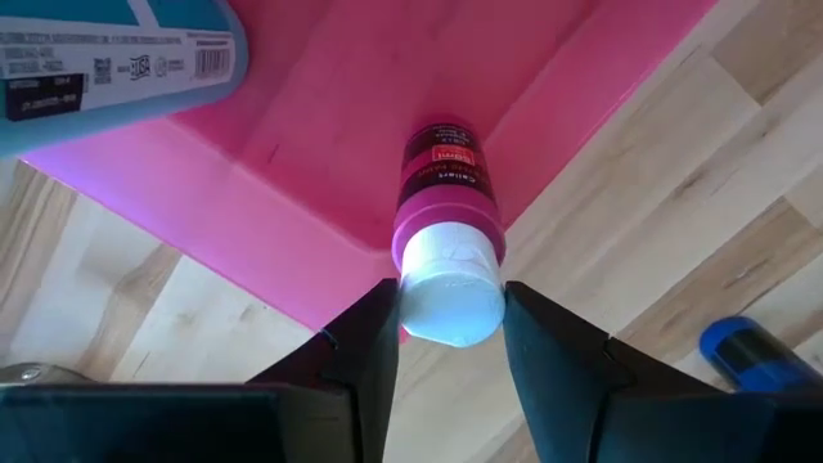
Give your best guess for how wide the white cap is.
A. 4.1 centimetres B. 2.4 centimetres
B. 2.4 centimetres
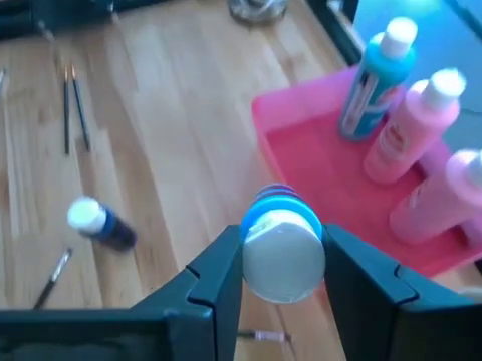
Give your best guess for how wide the tiny blue bottle @ column 93, row 220 is.
A. 3.1 centimetres B. 1.9 centimetres
A. 3.1 centimetres
